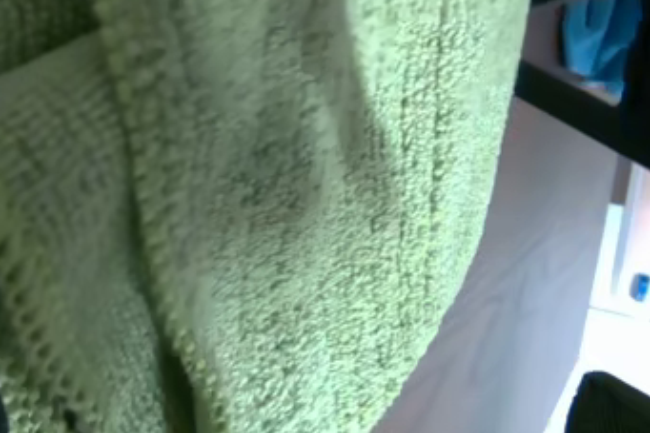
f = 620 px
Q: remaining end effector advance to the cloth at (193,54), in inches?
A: About 0.3 inches
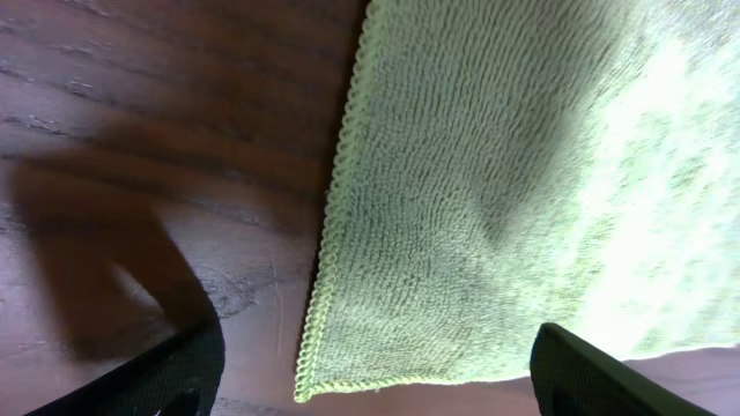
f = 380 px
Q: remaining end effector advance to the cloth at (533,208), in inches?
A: About 1.6 inches
